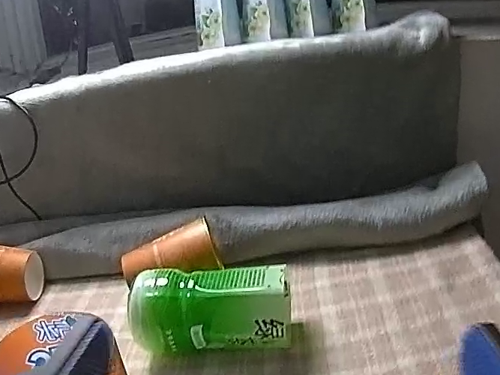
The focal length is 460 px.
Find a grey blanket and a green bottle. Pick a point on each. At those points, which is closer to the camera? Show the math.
Grey blanket: at (73, 247), depth ~ 46.2 cm
Green bottle: at (223, 307), depth ~ 32.0 cm
Comparison: 32.0 < 46.2
Answer: green bottle
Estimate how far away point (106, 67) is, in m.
1.167
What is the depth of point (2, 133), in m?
0.458
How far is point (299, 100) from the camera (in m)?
0.461
